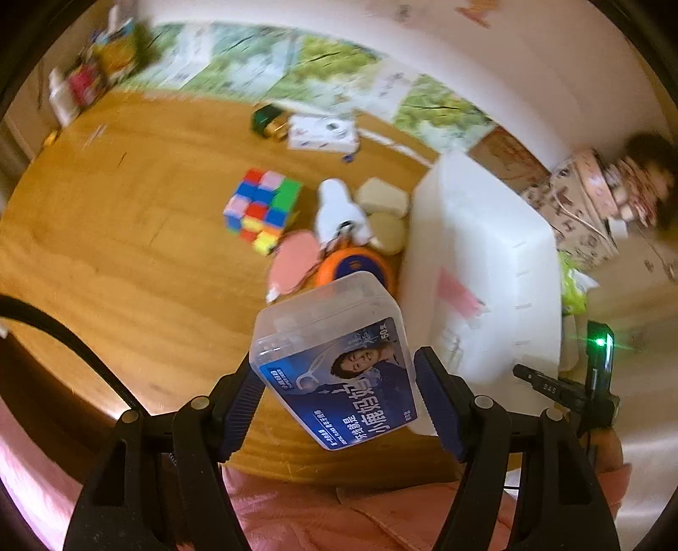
Prompt: Which is the far one, pixel (267, 229) or pixel (326, 184)?
Response: pixel (326, 184)

Prompt: Compute the depth of the bin at (479, 237) in camera coordinates. Use centimetres. Spell it out.
Response: thirty-six centimetres

Prompt: From this vantage point, how far off is pixel (448, 235) (centimetres)? Spell it out.
Response: thirty-four centimetres

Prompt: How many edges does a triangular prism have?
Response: Nine edges

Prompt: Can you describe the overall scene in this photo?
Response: A black gripper is working over a wooden table with a curved edge, which holds a small group of assorted items and a white open container. Pictures with green leaves line the far edge of the table, and someone in pink clothing is at the near side.

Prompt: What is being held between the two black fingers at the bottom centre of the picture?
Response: It is a clear plastic box with a blue label showing a person's face.

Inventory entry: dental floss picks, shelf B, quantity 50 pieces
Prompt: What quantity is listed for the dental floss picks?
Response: 50 pieces

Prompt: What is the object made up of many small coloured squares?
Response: It is a puzzle cube, like a Rubik's Cube.

